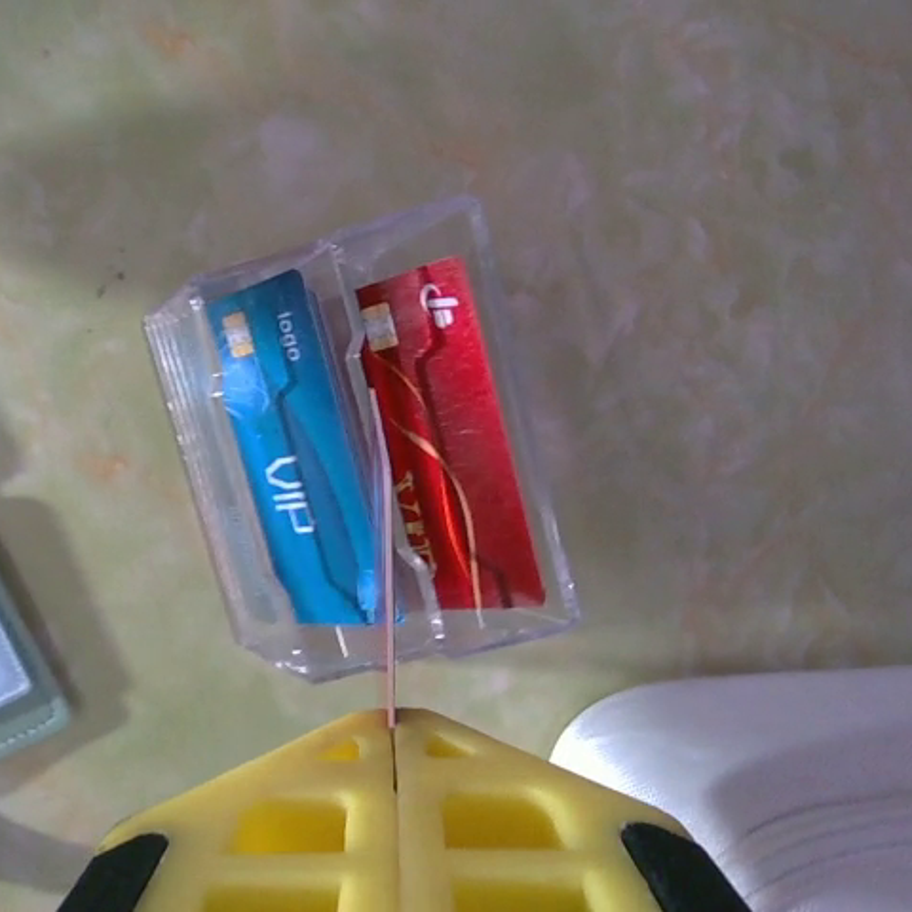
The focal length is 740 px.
If this photo were rotated a quarter turn clockwise, would the red credit card at pixel (422,356) end up above or below the teal-blue credit card at pixel (280,394)?
a) above
b) below
Answer:
b)
Suppose something hits the teal-blue credit card at pixel (280,394) on the side next to the red credit card at pixel (422,356). Does the teal-blue credit card at pixel (280,394) move right or left in the image?
a) left
b) right
Answer:
a)
